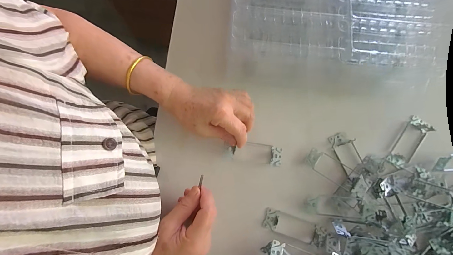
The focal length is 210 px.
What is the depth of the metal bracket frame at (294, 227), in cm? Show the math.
Opposite edges: (264, 216), (326, 239)
Actual span ≈ 11.1 cm
Span in the image = √((326 − 264)² + (239 − 216)²) = 66 px
Depth = focal length × actual span / span in the image = 210 × 11.1 / 66 = 35.3 cm
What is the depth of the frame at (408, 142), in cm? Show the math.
Opposite edges: (415, 115), (388, 157)
Actual span ≈ 9.0 cm
Span in the image = √((415 − 388)² + (157 − 115)²) = 50 px
Depth = focal length × actual span / span in the image = 210 × 9.0 / 50 = 37.8 cm
